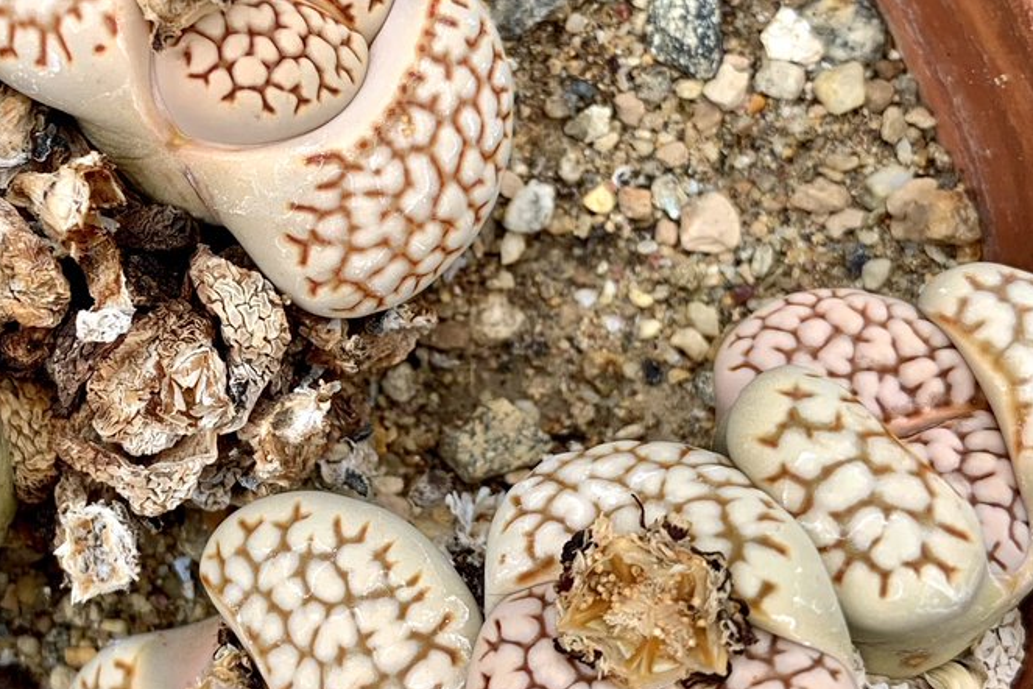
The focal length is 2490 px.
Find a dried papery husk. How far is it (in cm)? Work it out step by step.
Location: (648, 604)
Edge pixels: (563, 565), (742, 647)
Apparent size = sqrt((742 - 563)^2 + (647 - 565)^2) = 197 px
True size ≈ 1.2 cm
Depth = focal length * true size / apparent size = 2490 * 1.2 / 197 = 15.2 cm
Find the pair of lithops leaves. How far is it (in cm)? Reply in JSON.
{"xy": [236, 30], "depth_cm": 16.5}
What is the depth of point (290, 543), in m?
0.174
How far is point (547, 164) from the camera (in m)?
0.197
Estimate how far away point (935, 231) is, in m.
0.193
